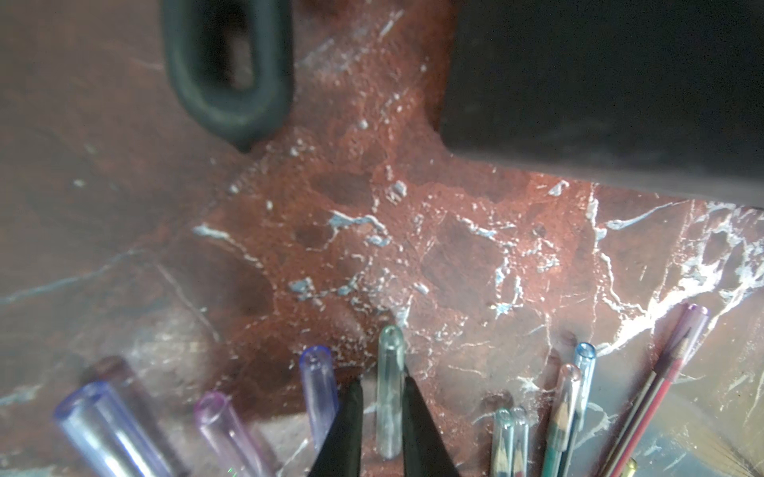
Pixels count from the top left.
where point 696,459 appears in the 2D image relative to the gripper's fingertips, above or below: below
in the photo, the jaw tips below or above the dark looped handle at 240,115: below
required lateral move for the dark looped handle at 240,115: left
